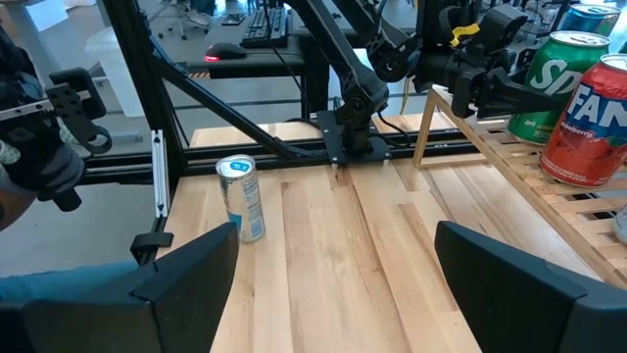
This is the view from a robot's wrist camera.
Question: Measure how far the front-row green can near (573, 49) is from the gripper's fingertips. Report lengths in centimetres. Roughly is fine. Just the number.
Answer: 37

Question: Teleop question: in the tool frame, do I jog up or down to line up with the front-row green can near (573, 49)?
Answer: up

